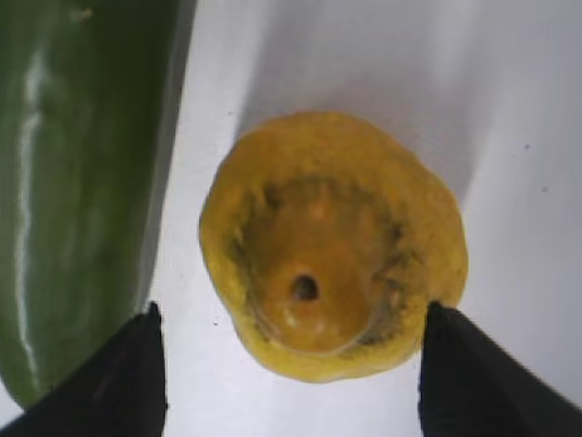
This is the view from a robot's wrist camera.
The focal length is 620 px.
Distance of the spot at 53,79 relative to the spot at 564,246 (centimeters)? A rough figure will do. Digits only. 15
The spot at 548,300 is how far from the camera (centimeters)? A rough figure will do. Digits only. 20
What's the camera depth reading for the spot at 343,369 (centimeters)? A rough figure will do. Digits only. 14
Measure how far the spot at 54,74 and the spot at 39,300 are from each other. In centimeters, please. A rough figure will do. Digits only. 6
